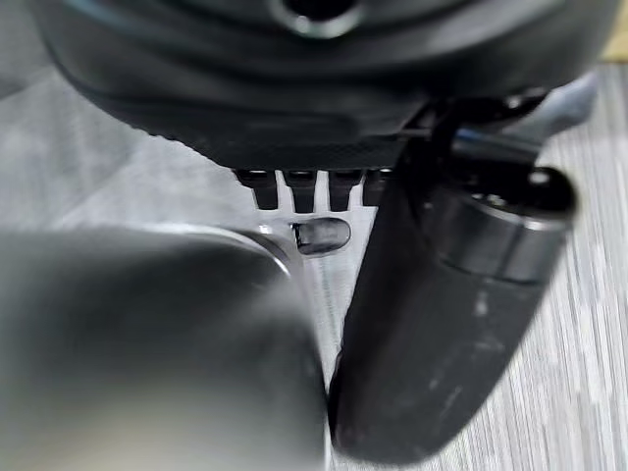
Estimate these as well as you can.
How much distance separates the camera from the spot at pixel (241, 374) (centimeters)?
9.4 cm

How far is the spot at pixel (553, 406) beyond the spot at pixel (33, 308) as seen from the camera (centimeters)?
64.8 cm

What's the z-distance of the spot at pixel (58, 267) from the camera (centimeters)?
11.1 cm

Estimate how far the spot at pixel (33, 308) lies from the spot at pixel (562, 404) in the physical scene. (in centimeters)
101.4 cm

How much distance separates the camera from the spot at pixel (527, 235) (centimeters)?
4.6 cm

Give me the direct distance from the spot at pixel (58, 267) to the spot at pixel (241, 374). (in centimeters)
8.4 cm

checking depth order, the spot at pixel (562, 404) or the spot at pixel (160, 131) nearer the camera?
the spot at pixel (160, 131)

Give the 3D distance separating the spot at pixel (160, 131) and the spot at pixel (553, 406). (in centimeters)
99.0 cm

